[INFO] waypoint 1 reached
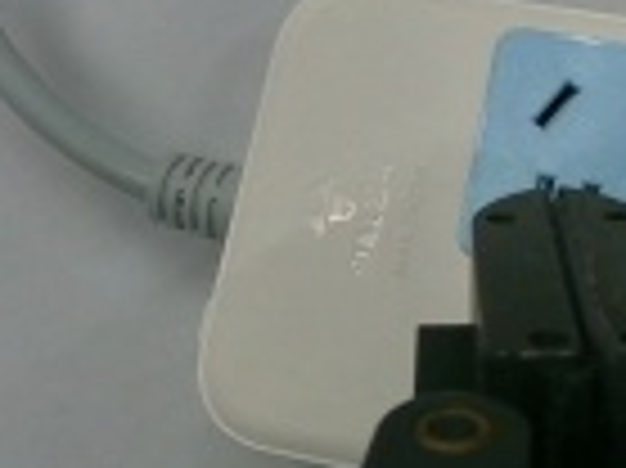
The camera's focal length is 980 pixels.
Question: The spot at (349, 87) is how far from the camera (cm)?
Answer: about 14 centimetres

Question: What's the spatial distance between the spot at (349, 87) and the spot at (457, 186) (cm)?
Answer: about 2 centimetres

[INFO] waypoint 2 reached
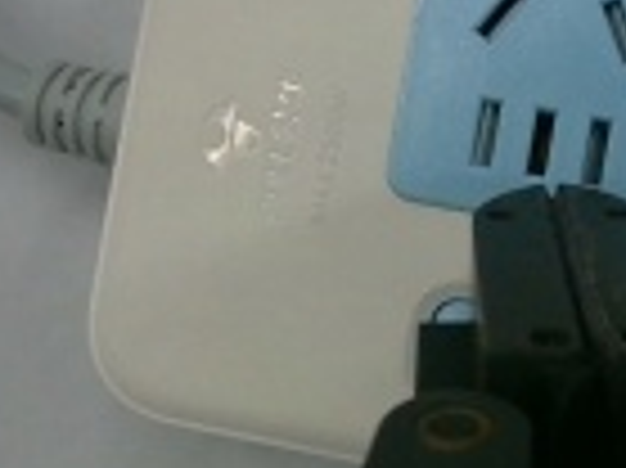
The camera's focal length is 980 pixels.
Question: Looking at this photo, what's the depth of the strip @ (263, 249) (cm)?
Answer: about 12 centimetres

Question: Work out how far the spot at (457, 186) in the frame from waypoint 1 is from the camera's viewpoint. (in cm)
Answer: about 14 centimetres

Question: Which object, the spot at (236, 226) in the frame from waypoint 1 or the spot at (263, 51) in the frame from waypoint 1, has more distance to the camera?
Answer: the spot at (263, 51) in the frame from waypoint 1

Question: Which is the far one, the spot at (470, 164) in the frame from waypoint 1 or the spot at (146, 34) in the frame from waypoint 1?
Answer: the spot at (146, 34) in the frame from waypoint 1

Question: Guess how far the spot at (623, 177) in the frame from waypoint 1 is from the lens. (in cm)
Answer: about 13 centimetres

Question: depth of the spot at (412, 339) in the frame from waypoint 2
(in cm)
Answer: about 11 centimetres

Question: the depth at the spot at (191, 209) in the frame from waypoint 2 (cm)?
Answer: about 12 centimetres

